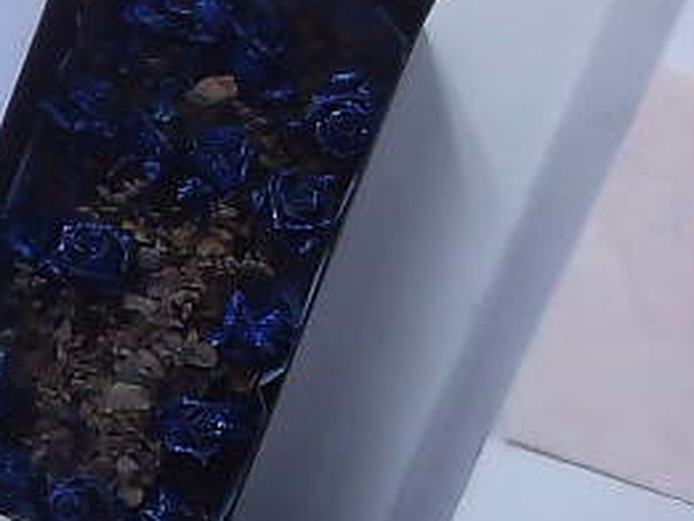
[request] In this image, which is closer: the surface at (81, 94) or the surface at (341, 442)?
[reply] the surface at (81, 94)
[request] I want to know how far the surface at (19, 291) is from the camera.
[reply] 0.727 m
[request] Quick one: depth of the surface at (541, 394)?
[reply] 0.653 m
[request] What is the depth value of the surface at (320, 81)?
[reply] 0.737 m
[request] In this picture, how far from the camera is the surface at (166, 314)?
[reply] 0.738 m
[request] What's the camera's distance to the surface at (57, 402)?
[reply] 0.723 m
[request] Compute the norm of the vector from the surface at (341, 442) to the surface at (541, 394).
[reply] 0.240 m
